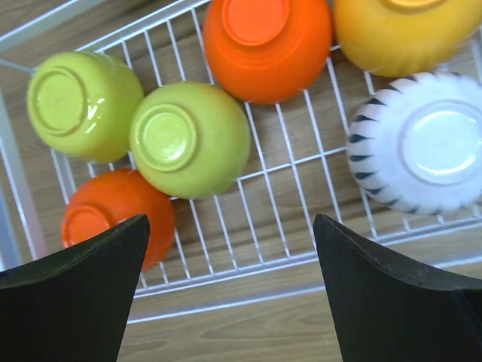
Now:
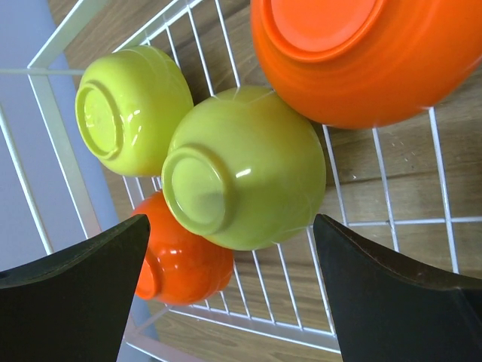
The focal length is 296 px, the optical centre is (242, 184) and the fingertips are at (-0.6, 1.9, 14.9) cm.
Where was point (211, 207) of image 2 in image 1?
[180, 147]
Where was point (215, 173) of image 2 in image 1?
[188, 121]
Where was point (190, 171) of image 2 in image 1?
[164, 123]
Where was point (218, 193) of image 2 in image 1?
[186, 137]
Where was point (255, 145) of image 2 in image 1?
[212, 107]
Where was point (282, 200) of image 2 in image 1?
[226, 151]
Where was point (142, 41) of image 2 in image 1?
[96, 50]
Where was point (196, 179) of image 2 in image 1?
[168, 128]
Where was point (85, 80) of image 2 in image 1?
[49, 65]
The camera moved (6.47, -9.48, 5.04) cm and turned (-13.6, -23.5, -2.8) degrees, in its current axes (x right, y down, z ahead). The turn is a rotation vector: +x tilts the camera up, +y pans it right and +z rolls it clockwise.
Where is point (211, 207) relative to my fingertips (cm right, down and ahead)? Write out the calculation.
In image 1: (180, 147)
Lens distortion: small
With the camera's turn undone = (180, 147) rotated by (13.6, 23.5, 2.8) degrees = (308, 71)
Shift in y = 71 - 207 = -136 px
Pixels from centre = 71 - 184 = -113 px
Depth = (focal length * move down - pixels from centre * move ahead) / shift = (296 * (-9.48) - (-113) * 5.04) / (-136) = (-2806.08 - (-569.52)) / (-136) = -2236.56 / (-136) = 16.4 cm
Right of the camera = (x - centre x) * depth / focal length = (211 - 242) * 16.4 / 296 = -1.7 cm
Down from the camera = (y - centre y) * depth / focal length = (207 - 184) * 16.4 / 296 = 1.3 cm
From the fingertips = (right, down, depth) - fingertips = (-1.7, 1.3, 16.4) - (-0.6, 1.9, 14.9) = (-1.1, -0.6, 1.5) cm
Between the fingers? maybe
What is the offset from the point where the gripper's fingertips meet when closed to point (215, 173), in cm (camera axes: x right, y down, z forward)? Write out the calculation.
In image 1: (188, 121)
Lens distortion: small
With the camera's turn undone = (188, 121) rotated by (13.6, 23.5, 2.8) degrees = (318, 40)
Shift in y = 40 - 173 = -133 px
Pixels from centre = 40 - 184 = -144 px
Depth = (focal length * move down - pixels from centre * move ahead) / shift = (296 * (-9.48) - (-144) * 5.04) / (-133) = (-2806.08 - (-725.76)) / (-133) = -2080.32 / (-133) = 15.6 cm
Right of the camera = (x - centre x) * depth / focal length = (215 - 242) * 15.6 / 296 = -1.4 cm
Down from the camera = (y - centre y) * depth / focal length = (173 - 184) * 15.6 / 296 = -0.6 cm
From the fingertips = (right, down, depth) - fingertips = (-1.4, -0.6, 15.6) - (-0.6, 1.9, 14.9) = (-0.8, -2.5, 0.7) cm
Between the fingers? no
